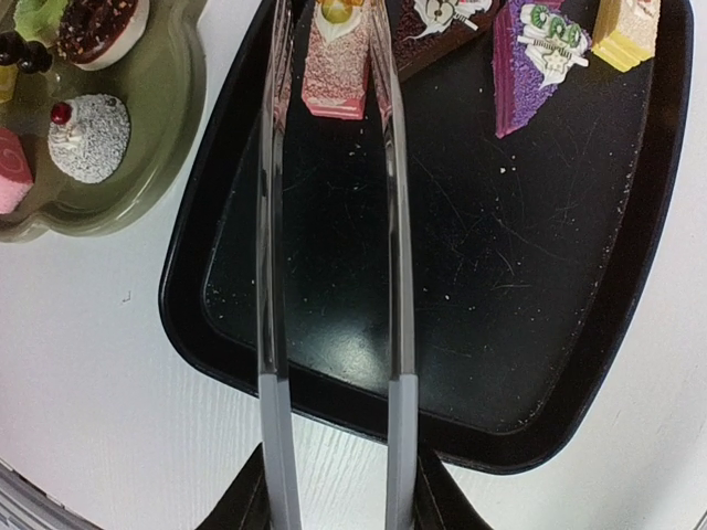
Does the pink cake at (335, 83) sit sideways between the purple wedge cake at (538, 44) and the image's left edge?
yes
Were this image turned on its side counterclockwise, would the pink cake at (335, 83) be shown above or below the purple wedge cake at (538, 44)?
below
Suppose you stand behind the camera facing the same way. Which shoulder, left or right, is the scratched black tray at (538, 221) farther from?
left
